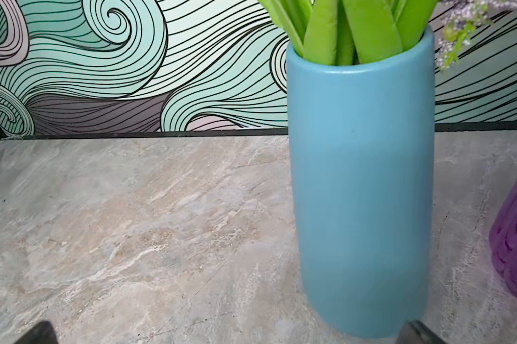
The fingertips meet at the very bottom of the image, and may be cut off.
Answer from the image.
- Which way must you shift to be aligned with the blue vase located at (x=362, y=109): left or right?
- Should be right.
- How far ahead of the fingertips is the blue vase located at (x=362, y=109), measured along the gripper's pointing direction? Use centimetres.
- Close to 9.7 centimetres.
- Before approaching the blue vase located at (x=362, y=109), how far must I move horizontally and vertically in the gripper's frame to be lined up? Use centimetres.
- The gripper should go 6.8 centimetres right and 2.9 centimetres up.
